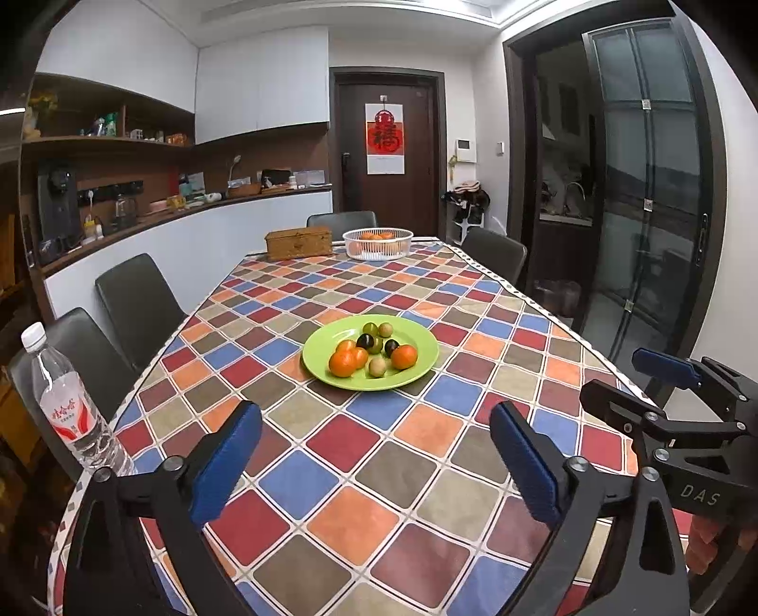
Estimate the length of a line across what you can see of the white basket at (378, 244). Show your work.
True size ≈ 23.3 cm
Edge pixels: (344, 244), (411, 244)
Size in the image = 411 - 344 = 67 px
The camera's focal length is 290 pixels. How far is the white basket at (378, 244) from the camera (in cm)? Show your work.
Depth = focal length * true size / size in the image = 290 * 23.3 / 67 = 100.9 cm
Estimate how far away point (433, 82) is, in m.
1.848
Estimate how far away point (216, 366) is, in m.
0.452
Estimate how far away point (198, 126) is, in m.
1.446
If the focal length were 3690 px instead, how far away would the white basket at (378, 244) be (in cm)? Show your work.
Depth = focal length * true size / size in the image = 3690 * 23.3 / 67 = 1283.2 cm
